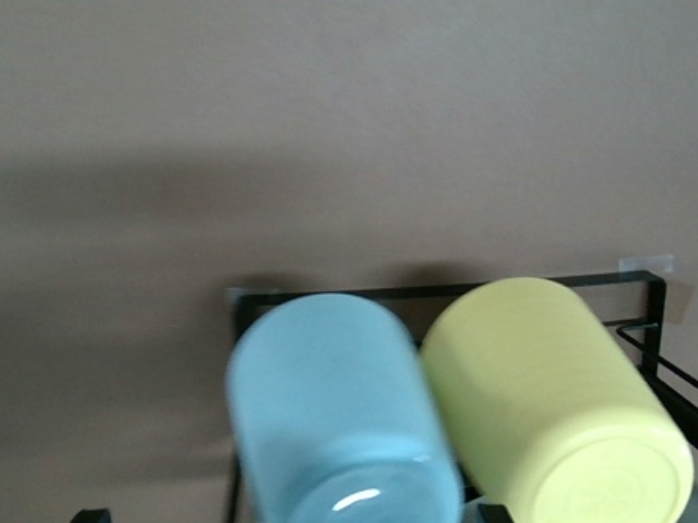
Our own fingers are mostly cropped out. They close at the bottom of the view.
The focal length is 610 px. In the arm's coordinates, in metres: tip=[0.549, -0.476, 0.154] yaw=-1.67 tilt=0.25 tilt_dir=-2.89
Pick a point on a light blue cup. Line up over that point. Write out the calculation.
Light blue cup: pixel (339, 446)
Going straight down, the gripper lands at: (296, 497)
Error right in the picture ≈ 0.013 m
Error up in the picture ≈ 0.012 m
Picture right, in the arm's axes = (cos(yaw), sin(yaw)) = (cos(-1.67), sin(-1.67)) = (-0.099, -0.995)
Picture up, in the arm's axes = (-sin(yaw), cos(yaw)) = (0.995, -0.099)
Move = error right × picture right + error up × picture up = 0.013 × (-0.099, -0.995) + 0.012 × (0.995, -0.099) = (0.011, -0.014) m
New position = tip + move = (0.549, -0.476) + (0.011, -0.014) = (0.560, -0.490) m
Length of the move = √(0.011² + (-0.014)²) = 0.018 m
Lined up before the move (within 0.02 m)? 0.018 < 0.02, so yes
